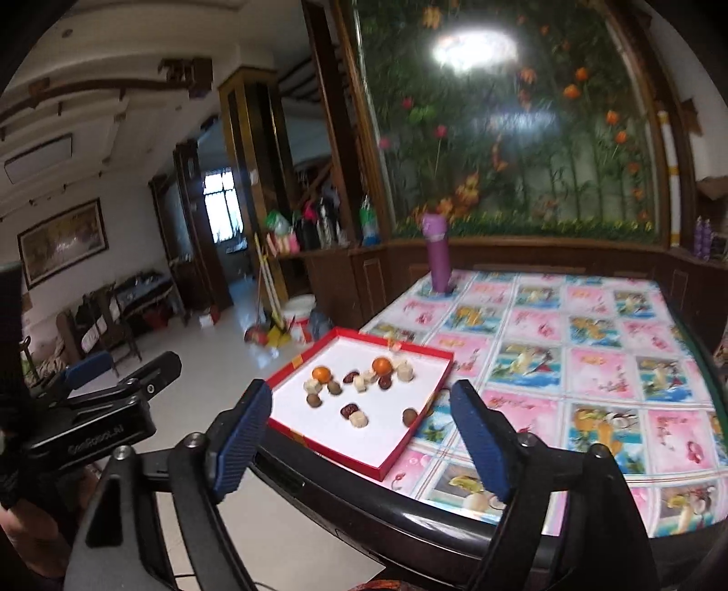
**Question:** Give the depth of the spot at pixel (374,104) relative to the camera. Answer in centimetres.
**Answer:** 139.7 centimetres

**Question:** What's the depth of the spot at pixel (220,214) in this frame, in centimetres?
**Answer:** 496.6 centimetres

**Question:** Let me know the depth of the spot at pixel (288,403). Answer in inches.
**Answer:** 16.5 inches

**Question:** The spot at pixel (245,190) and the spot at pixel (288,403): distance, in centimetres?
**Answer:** 218.7 centimetres

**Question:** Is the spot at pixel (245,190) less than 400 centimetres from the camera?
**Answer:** yes

